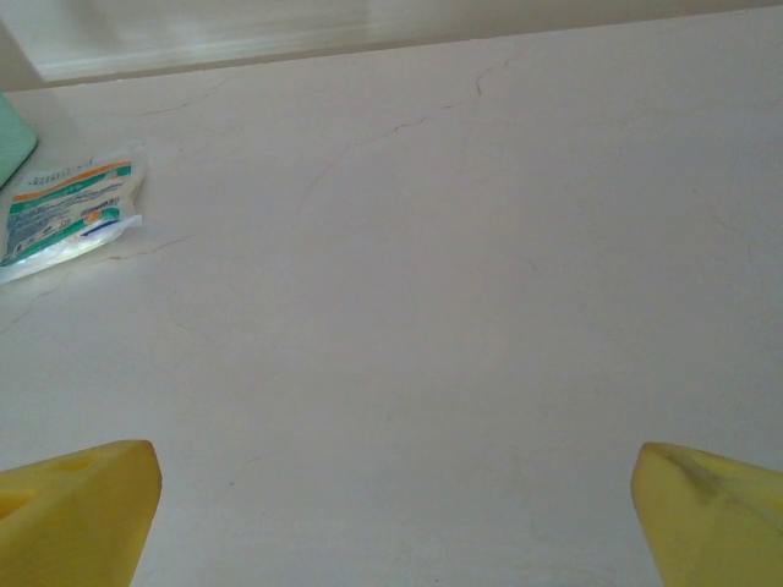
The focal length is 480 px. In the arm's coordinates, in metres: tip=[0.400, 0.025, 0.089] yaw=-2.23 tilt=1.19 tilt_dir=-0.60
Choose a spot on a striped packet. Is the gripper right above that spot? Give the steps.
Striped packet: pixel (61, 208)
Where the gripper would land: (428, 557)
Offset right in the picture ≈ -0.221 m
Offset up in the picture ≈ 0.199 m
Picture right, in the arm's axes = (cos(yaw), sin(yaw)) = (cos(-2.23), sin(-2.23)) = (-0.612, -0.790)
Picture up, in the arm's axes = (-sin(yaw), cos(yaw)) = (0.790, -0.612)
Move = offset right × picture right + offset up × picture up = -0.221 × (-0.612, -0.790) + 0.199 × (0.790, -0.612) = (0.292, 0.053) m
New position = tip + move = (0.400, 0.025) + (0.292, 0.053) = (0.692, 0.078) m
Distance to move = √(0.292² + 0.053²) = 0.297 m
Lined up (within 0.02 m)? 0.297 ≥ 0.02, so no
